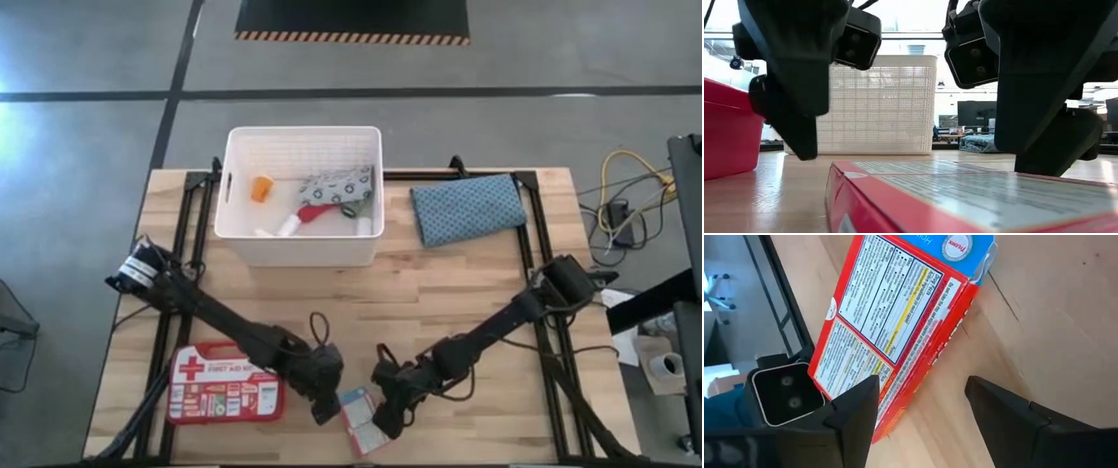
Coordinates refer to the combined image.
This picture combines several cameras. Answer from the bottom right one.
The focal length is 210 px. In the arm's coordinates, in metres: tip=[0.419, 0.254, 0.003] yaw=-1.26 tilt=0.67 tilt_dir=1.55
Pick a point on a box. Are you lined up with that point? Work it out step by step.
Box: pixel (892, 319)
Where the gripper would land if lowered vertically: (944, 381)
Error right in the picture ≈ -0.028 m
Error up in the picture ≈ 0.034 m
Picture right, in the arm's axes = (cos(yaw), sin(yaw)) = (cos(-1.26), sin(-1.26)) = (0.306, -0.952)
Picture up, in the arm's axes = (-sin(yaw), cos(yaw)) = (0.952, 0.306)
Move = error right × picture right + error up × picture up = -0.028 × (0.306, -0.952) + 0.034 × (0.952, 0.306) = (0.024, 0.037) m
Target = tip + move = (0.419, 0.254) + (0.024, 0.037) = (0.443, 0.291) m
Distance to move = √(0.024² + 0.037²) = 0.044 m
Lined up (within 0.02 m)? 0.044 ≥ 0.02, so no
